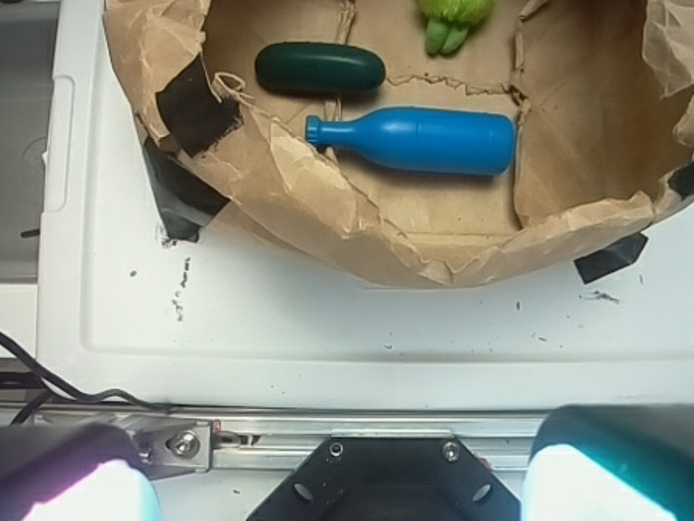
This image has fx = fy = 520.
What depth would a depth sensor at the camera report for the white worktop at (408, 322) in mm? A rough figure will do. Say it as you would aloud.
two hundred eighty-six millimetres
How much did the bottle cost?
Can't tell from the photo.
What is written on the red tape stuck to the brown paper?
The tape is black, not red, and shows no writing.
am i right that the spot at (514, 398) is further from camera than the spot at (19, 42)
no
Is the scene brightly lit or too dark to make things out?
It is lit brightly enough to make things out clearly.
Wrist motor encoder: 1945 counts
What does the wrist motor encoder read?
1945 counts
